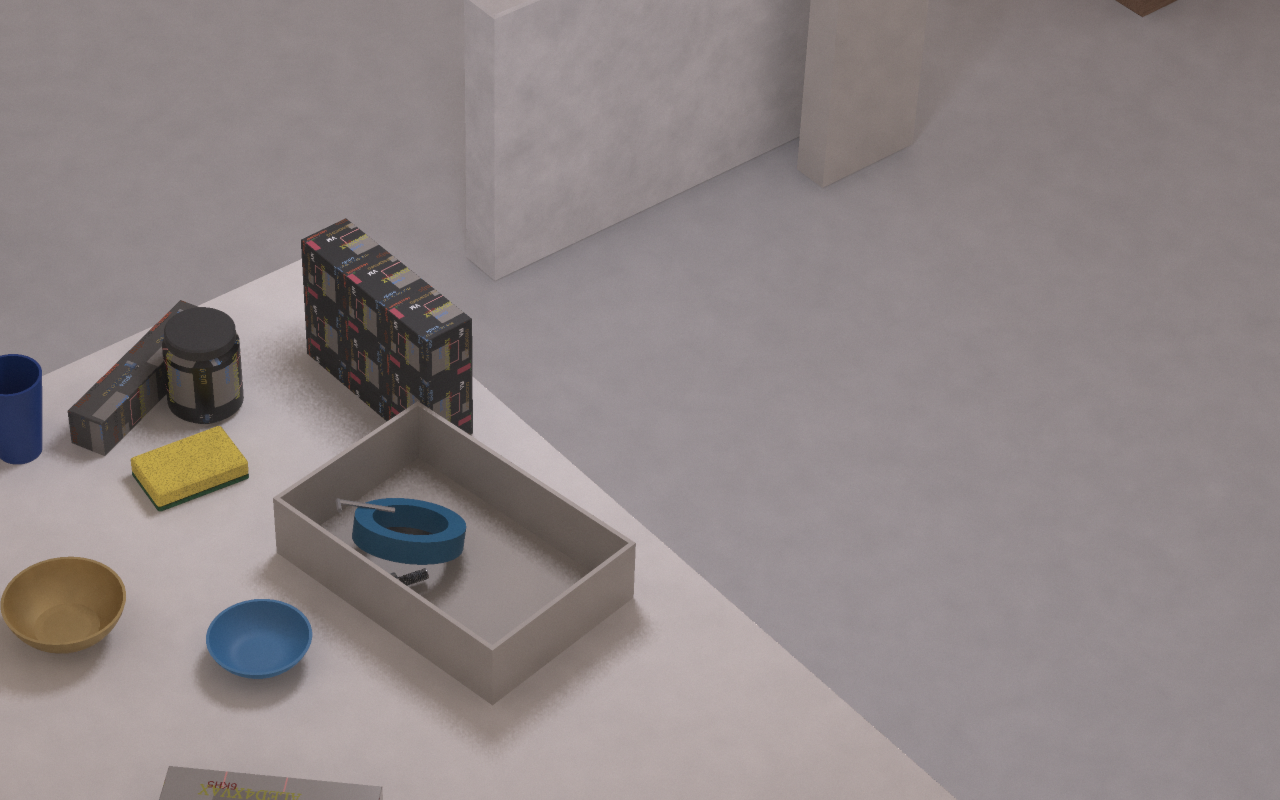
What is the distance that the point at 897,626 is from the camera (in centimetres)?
379.0

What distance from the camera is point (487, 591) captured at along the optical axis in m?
2.96

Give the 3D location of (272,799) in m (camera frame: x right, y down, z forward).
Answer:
(-0.331, 0.360, 2.704)

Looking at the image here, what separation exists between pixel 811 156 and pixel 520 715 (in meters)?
1.78

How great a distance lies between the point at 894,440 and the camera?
13.300 feet

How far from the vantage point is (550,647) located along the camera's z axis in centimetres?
288.7

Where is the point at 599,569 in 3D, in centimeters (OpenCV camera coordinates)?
(-3.9, 16.3, 288.9)

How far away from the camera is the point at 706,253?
4.35m

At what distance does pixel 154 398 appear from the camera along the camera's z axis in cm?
315.2

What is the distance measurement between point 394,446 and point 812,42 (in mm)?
1480

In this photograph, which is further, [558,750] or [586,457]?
[586,457]

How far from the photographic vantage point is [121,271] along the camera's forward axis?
4.27 metres

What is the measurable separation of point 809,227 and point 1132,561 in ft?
2.59

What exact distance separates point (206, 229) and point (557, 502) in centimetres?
152.6

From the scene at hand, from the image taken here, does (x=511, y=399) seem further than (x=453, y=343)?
Yes

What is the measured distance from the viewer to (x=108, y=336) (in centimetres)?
416.6

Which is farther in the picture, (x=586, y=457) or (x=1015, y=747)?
(x=586, y=457)
